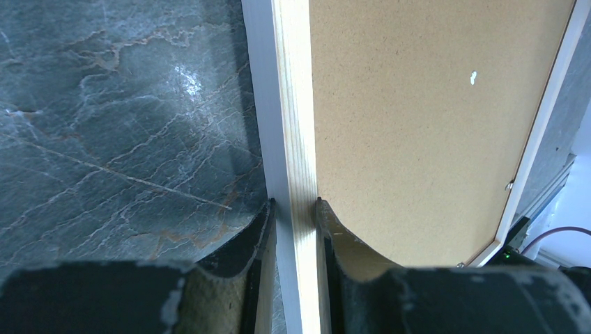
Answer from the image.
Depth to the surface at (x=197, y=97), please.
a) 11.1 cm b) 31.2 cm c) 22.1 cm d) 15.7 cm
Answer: a) 11.1 cm
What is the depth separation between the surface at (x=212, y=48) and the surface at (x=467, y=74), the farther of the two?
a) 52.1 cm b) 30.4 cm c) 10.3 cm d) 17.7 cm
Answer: c) 10.3 cm
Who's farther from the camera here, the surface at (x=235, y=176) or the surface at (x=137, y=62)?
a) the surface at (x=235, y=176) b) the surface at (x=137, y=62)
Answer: a) the surface at (x=235, y=176)
